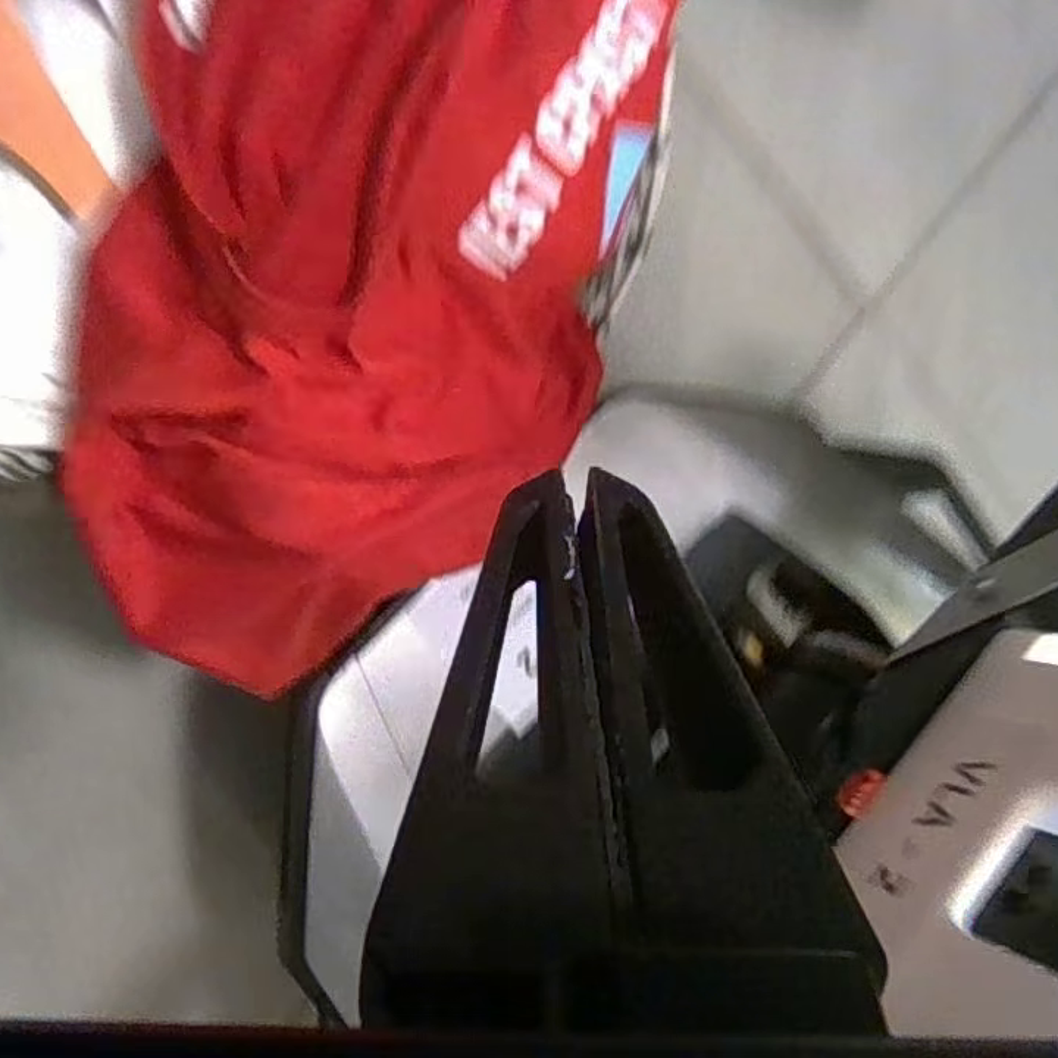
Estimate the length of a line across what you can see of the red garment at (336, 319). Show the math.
Physical size ~ 20.2 cm
Opposite edges: (90, 268), (599, 375)
Size in pixels = sqrt((599 - 90)**2 + (375 - 268)**2) = 520 px
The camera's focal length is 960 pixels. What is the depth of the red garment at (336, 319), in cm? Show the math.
Depth = focal length * physical size / size in pixels = 960 * 20.2 / 520 = 37.3 cm
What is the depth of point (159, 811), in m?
0.666
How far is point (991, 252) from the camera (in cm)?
95.1
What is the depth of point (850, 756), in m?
0.373
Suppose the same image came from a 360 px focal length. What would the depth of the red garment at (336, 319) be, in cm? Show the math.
Depth = focal length * physical size / size in pixels = 360 * 20.2 / 520 = 14.0 cm
